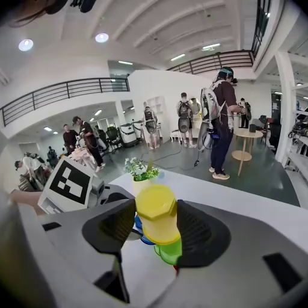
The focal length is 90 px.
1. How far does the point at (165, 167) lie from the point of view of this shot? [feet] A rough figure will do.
7
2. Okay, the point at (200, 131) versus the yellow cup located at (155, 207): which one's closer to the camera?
yellow cup located at (155, 207)
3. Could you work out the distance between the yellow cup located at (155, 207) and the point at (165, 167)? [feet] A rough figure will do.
7
